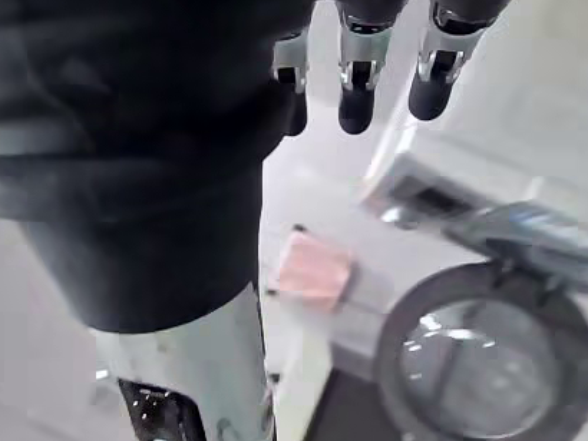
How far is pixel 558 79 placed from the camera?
0.44 metres

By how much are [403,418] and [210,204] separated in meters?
0.98

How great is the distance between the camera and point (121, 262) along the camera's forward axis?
0.06 meters

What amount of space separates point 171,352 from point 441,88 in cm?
14.1

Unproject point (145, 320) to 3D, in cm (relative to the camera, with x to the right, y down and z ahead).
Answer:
(-2.4, 1.6, 7.1)

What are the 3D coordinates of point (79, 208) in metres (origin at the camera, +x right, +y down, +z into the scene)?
(-0.028, -0.002, 0.056)

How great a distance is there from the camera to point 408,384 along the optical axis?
0.91m

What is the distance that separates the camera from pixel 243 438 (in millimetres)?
120

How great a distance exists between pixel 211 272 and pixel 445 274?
2.831 ft

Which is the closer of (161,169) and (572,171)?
(161,169)

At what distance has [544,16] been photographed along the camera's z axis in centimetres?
44.1

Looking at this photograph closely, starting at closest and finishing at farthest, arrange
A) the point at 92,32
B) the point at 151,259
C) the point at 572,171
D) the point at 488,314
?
the point at 92,32
the point at 151,259
the point at 572,171
the point at 488,314

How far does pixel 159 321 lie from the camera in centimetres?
7.2

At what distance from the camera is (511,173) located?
436mm

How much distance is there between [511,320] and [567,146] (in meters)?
0.53

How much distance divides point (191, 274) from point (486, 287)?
0.89 metres

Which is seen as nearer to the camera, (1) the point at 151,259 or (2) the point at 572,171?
(1) the point at 151,259

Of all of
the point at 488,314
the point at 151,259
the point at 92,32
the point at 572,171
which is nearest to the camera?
the point at 92,32

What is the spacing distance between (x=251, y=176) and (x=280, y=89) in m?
0.01

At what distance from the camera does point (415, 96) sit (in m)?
0.18

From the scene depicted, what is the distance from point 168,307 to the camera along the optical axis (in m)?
0.07

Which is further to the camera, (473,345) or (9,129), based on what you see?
(473,345)

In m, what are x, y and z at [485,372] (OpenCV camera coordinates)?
(0.387, 0.308, 0.880)
